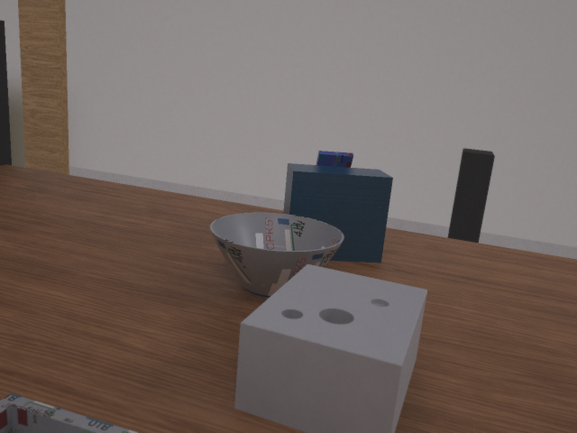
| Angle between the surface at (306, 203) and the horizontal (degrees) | 90 |
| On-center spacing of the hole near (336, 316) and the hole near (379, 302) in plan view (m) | 0.043 |
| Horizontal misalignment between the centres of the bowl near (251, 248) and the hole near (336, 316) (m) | 0.191 |
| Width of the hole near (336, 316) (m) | 0.023 |
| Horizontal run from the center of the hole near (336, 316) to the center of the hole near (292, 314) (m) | 0.029 |
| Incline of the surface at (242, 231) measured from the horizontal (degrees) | 61 |
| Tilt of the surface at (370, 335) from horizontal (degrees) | 0 |
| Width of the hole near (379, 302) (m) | 0.013 |
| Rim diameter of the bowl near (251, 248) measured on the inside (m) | 0.131 |
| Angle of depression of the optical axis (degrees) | 15 |
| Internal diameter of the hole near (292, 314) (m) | 0.014 |
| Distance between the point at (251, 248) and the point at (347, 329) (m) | 0.158 |
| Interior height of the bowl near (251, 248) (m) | 0.059 |
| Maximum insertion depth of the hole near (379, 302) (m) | 0.003 |
